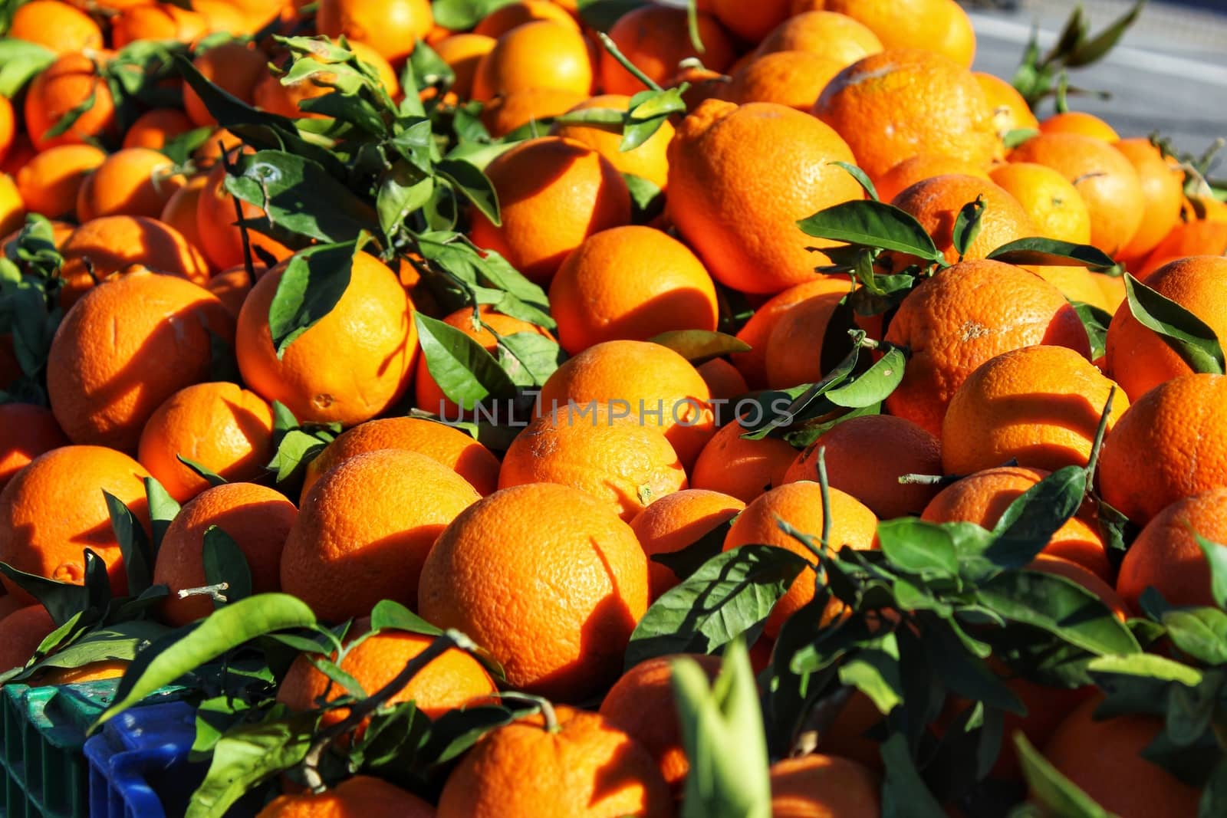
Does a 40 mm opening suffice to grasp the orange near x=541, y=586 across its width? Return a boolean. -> false
